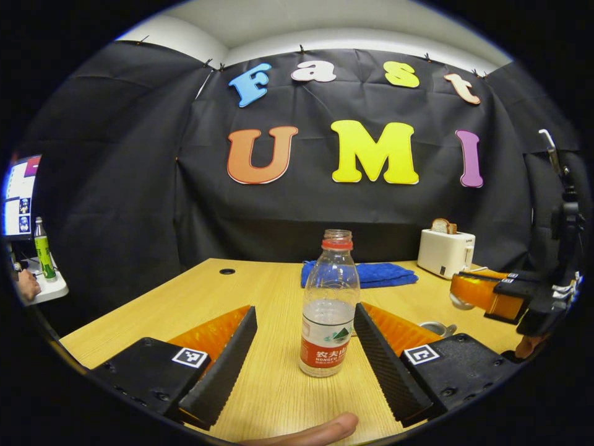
> I'd like to know the distance between the wooden table at (258, 291) and the spot at (220, 356). Reply in plain English.
They're about 36.4 centimeters apart.
> How far does the spot at (330, 210) sit from the spot at (296, 369)? Reply in plain English.
My estimate is 52.3 centimeters.
> Which is the far one, the wooden table at (258, 291) or the spot at (233, 358)? Reply in plain English.
the wooden table at (258, 291)
